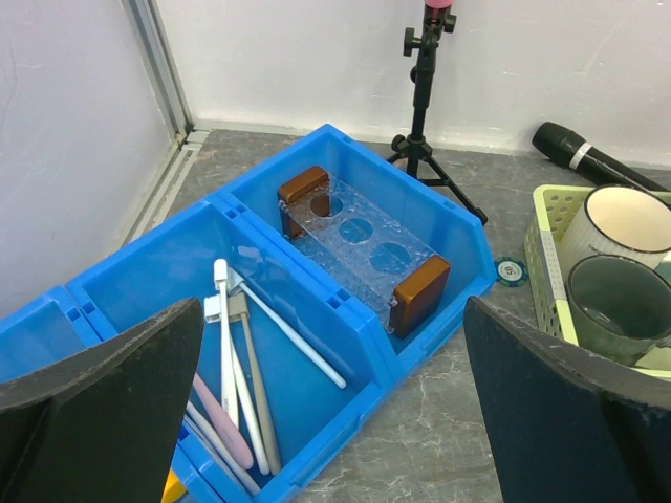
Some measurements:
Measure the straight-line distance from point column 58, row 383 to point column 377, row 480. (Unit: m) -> 0.354 m.
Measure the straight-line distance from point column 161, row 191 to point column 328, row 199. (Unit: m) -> 0.269 m.
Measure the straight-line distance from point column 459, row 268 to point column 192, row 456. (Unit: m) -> 0.290 m.
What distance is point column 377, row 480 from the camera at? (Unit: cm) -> 37.9 cm.
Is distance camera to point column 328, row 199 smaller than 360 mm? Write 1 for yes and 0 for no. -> 0
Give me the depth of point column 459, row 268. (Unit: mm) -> 447 mm.
